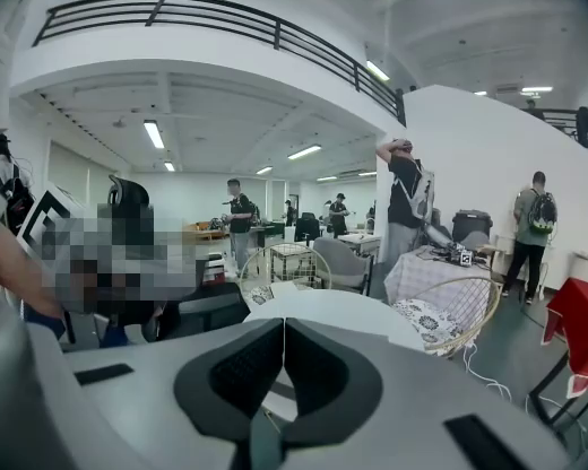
The spot at pixel (417,264) has a depth from the camera of 1.04 m.
Relative to the camera, the spot at pixel (304,130) is deeper than the spot at pixel (274,250) by 1.14 m.
Relative to the camera, the spot at pixel (271,118) sits at a depth of 2.64 m.
A string stretched from the spot at pixel (274,250) to the spot at pixel (362,275) would measure 1.11 m.
Relative to the spot at pixel (362,275), the spot at pixel (280,150) is further back by 3.10 m.
The spot at pixel (138,153) is at a depth of 3.18 m.
